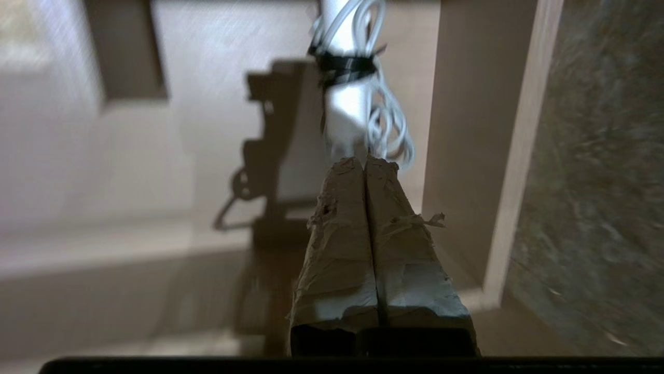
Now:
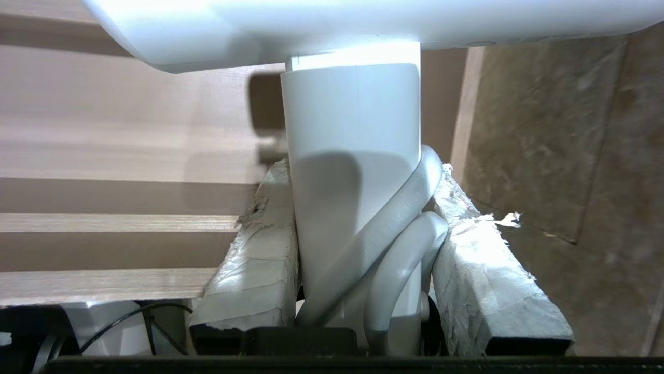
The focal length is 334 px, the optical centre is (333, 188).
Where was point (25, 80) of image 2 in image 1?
out of view
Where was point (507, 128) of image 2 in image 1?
[551, 182]
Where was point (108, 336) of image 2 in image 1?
out of view
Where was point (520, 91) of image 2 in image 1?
[571, 139]
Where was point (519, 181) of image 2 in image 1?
[569, 254]
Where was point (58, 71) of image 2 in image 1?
out of view
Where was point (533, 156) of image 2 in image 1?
[592, 232]
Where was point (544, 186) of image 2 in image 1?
[608, 277]
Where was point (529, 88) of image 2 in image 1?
[586, 139]
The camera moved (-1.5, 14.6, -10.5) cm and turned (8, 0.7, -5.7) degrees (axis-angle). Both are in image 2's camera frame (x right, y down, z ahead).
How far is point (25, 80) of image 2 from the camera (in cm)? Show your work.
Match in image 1: out of view, so can't triangulate
Depth ≈ 35.7 cm
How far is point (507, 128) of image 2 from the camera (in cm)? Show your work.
Match in image 1: (551, 182)
Lens distortion: small
With the camera's turn undone = (551, 182) rotated by (-8, -0.7, 5.7) degrees = (545, 250)
Disparity in y = 250 - 128 = 122 px
Pixels from centre = 250 - 188 = 62 px
Depth = (focal length * move down - pixels from centre * move ahead) / disparity = (334 * 14.6 - 62 * (-10.5)) / 122 = (4876.4 - (-651)) / 122 = 5527.4 / 122 = 45.3 cm
